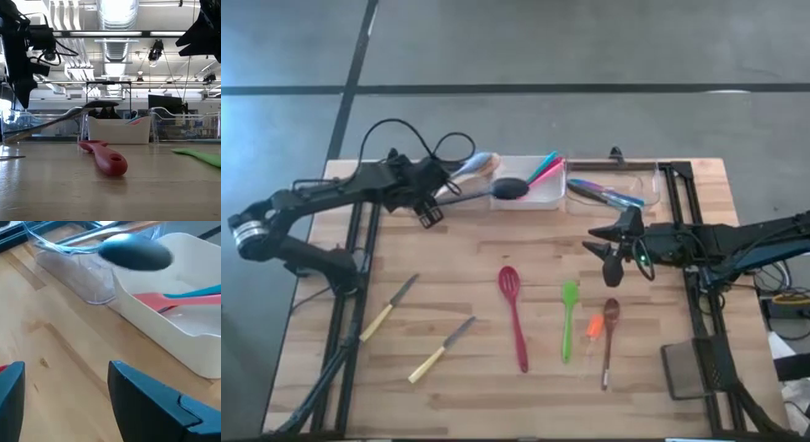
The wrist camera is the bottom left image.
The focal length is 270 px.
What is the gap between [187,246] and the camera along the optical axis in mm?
444

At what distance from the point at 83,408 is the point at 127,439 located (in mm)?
245

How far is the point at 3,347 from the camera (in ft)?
1.32

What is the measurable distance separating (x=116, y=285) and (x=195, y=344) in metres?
0.14

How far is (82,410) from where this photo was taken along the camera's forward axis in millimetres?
326

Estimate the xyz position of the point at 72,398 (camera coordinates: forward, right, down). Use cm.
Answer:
(33.8, -4.7, 8.3)

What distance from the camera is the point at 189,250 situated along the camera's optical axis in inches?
17.55

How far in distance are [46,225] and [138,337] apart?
0.41 m

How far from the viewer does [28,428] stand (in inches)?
12.20

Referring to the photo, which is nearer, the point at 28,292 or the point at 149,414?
the point at 149,414

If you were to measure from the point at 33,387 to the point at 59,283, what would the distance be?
0.763 ft

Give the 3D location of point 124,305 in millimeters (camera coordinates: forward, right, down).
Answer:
(408, 18, -38)

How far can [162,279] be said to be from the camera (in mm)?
469

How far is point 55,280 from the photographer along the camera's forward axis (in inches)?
20.51

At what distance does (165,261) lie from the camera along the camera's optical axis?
1.117ft

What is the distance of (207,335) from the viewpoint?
0.30m

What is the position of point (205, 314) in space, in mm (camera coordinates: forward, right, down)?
(421, 129, -24)

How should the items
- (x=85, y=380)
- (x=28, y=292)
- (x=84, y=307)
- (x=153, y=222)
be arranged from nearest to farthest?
1. (x=85, y=380)
2. (x=153, y=222)
3. (x=84, y=307)
4. (x=28, y=292)

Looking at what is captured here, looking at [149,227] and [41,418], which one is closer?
[41,418]

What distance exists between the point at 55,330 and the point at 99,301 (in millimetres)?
92

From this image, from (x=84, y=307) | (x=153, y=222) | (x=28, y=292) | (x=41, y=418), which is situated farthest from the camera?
(x=28, y=292)

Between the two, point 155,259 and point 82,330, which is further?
point 82,330

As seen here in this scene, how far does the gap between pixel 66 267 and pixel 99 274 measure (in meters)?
0.08
